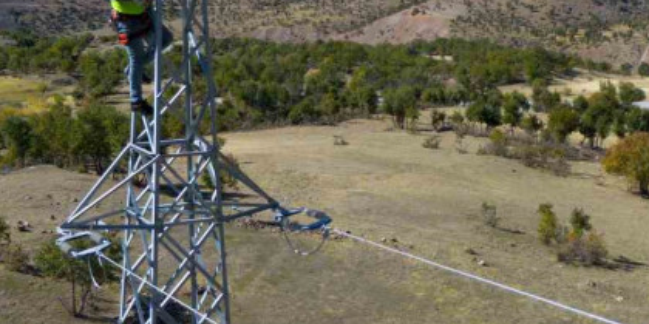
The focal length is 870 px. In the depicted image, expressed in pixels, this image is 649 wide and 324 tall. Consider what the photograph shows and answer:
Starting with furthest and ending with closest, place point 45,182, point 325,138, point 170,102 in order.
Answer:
point 325,138 → point 45,182 → point 170,102

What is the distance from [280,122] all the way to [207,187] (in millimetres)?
20479

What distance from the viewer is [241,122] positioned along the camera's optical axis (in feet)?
212

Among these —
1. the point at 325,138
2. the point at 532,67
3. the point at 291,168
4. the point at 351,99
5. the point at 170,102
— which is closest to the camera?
the point at 170,102

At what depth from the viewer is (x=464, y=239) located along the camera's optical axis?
1380 inches

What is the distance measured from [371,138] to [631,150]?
16.3 meters

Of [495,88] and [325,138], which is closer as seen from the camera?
[325,138]

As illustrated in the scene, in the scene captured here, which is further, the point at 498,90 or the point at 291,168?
the point at 498,90

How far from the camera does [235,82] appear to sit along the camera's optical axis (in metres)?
72.0

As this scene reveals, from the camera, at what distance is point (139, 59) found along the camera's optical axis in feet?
30.5

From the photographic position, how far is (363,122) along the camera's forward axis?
6478 cm

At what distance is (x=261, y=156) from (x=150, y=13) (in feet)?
127

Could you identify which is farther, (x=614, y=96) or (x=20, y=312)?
(x=614, y=96)

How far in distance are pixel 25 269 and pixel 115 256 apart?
139 inches

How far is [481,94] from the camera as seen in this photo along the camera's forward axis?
7211 cm

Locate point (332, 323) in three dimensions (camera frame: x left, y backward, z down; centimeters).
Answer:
(-21, -2660, 486)

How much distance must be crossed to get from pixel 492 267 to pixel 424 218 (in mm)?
6066

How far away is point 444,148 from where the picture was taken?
177ft

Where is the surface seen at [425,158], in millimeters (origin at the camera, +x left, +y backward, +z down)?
(-5586, -50449, -233)

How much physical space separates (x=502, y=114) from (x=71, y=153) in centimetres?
3335

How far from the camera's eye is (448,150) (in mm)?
53340

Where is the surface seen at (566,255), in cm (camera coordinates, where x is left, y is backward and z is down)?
(-885, -3406, 346)

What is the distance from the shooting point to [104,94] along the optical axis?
72759 mm
